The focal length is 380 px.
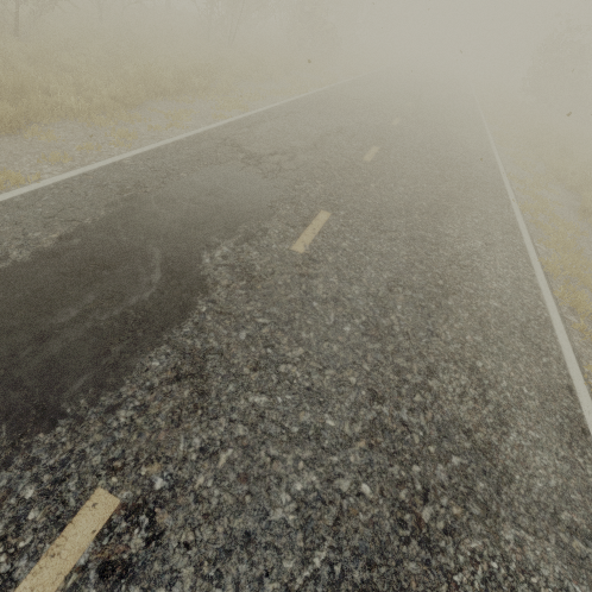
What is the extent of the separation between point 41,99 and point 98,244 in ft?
17.3

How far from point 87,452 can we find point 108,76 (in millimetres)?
11466

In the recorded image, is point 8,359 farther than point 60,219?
No

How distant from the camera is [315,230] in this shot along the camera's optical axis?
5.68m

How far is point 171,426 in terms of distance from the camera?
280cm

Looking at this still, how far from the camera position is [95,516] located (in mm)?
2255

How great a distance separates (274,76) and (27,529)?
16965 mm

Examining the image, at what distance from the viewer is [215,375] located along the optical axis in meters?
3.24

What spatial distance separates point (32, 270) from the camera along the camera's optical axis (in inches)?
143

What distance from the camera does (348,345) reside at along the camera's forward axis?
3.98 meters

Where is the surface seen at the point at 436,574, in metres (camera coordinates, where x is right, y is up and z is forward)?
(0.88, -1.76, 2.61)

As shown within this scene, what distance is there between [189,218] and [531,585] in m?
4.85

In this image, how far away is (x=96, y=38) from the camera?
41.9 ft

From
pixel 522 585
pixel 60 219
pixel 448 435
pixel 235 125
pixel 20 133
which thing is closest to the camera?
pixel 522 585

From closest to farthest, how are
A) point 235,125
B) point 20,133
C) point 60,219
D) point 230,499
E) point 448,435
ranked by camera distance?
point 230,499
point 448,435
point 60,219
point 20,133
point 235,125

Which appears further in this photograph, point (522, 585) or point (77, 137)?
point (77, 137)

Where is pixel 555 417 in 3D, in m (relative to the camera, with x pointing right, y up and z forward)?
(2.58, -1.20, 4.10)

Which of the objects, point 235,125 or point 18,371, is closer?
point 18,371

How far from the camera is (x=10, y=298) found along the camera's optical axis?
330cm

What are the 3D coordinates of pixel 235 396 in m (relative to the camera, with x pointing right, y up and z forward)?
(-0.50, -0.81, 3.14)

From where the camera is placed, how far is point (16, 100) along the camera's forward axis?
732 centimetres

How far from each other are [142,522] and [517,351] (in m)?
4.37

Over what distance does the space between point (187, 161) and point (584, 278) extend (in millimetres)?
7488
